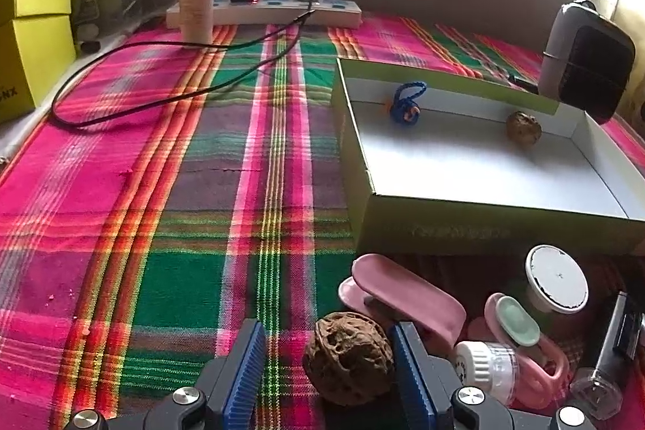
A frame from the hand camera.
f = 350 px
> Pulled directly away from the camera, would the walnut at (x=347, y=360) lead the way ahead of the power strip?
no
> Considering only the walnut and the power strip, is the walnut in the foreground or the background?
the foreground
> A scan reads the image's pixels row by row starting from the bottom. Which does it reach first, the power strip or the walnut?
the walnut
